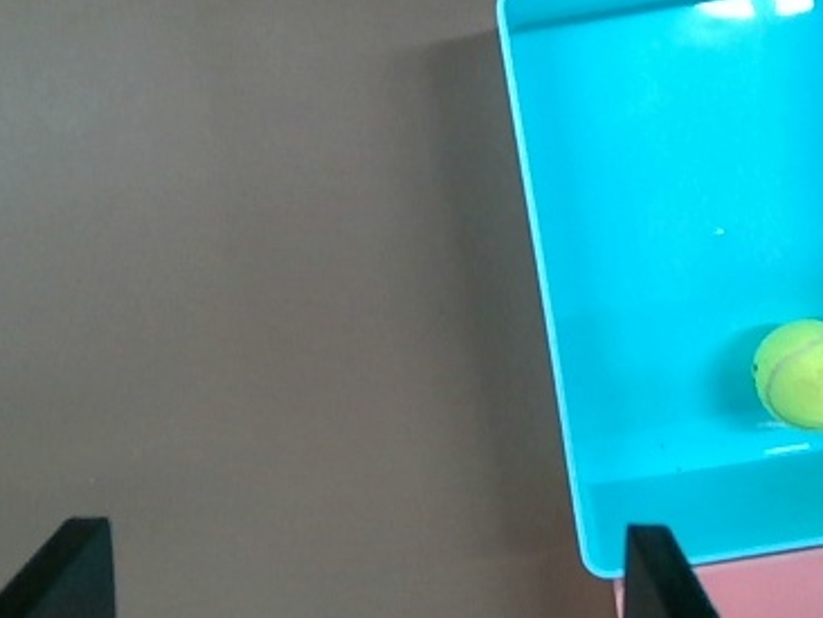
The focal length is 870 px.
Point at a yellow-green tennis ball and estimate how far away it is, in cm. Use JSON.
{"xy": [812, 367], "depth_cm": 49.5}
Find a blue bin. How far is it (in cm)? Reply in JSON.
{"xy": [756, 115], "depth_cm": 53.8}
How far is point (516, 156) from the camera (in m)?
0.544
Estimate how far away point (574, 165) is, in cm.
54.2
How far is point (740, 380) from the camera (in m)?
0.554
